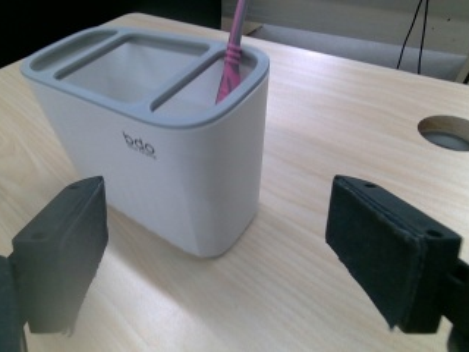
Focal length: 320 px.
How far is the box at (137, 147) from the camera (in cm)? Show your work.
True size: about 12.9 cm
Endpoints: (131, 218), (149, 31)
Size in pixels = sqrt((149 - 131)^2 + (218 - 31)^2) = 188 px
Depth = focal length * true size / size in pixels = 320 * 12.9 / 188 = 22.0 cm
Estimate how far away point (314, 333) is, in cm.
17.2
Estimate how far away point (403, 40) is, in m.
1.228
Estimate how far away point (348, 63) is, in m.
0.374
